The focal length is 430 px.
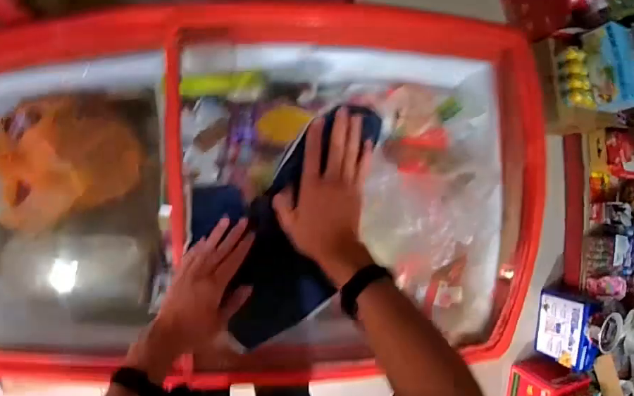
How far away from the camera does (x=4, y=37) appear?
25.88 inches

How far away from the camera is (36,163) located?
2.086 feet

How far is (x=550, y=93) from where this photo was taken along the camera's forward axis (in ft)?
4.702

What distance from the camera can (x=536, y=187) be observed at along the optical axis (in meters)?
0.684

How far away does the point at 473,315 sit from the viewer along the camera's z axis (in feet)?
2.663

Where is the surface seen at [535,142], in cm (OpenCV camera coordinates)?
(38.0, -9.9, 67.0)

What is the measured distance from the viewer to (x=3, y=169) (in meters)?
0.647

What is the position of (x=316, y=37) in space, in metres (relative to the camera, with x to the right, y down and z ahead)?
(0.011, -0.281, 0.729)

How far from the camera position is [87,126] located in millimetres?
693

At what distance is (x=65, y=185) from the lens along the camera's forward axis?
2.172 feet

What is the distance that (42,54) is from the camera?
68.5cm

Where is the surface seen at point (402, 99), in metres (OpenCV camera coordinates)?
(0.160, -0.176, 0.762)
